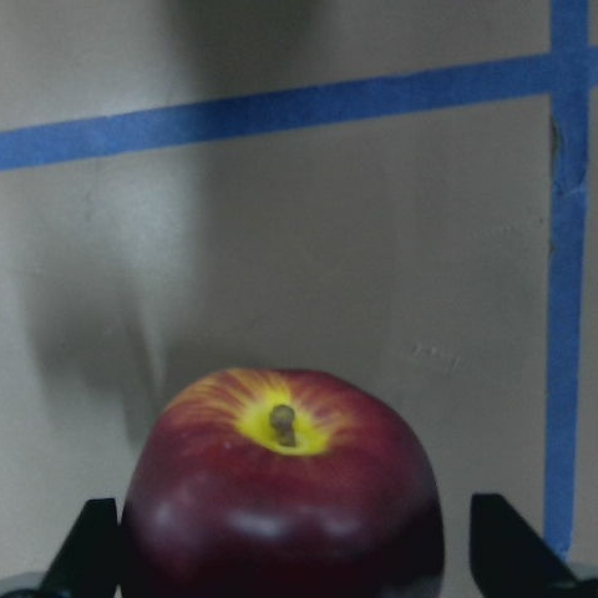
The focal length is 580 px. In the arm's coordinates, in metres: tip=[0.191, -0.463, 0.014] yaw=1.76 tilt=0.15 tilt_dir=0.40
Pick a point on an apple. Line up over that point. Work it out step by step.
Apple: at (280, 485)
Going straight down, the gripper lands at: (283, 463)
Gap right in the picture ≈ -0.005 m
Gap up in the picture ≈ 0.023 m (as if seen from straight overhead; perspective puts the point's pixel below the landing spot)
Picture right, in the arm's axes = (cos(yaw), sin(yaw)) = (cos(1.76), sin(1.76)) = (-0.188, 0.982)
Picture up, in the arm's axes = (-sin(yaw), cos(yaw)) = (-0.982, -0.188)
Move = gap right · picture right + gap up · picture up = -0.005 · (-0.188, 0.982) + 0.023 · (-0.982, -0.188) = (-0.022, -0.009) m
New position = tip + move = (0.191, -0.463) + (-0.022, -0.009) = (0.169, -0.472) m
Distance to move = √((-0.022)² + (-0.009)²) = 0.024 m
Lined up to begin with (within 0.02 m)? 0.024 ≥ 0.02, so no
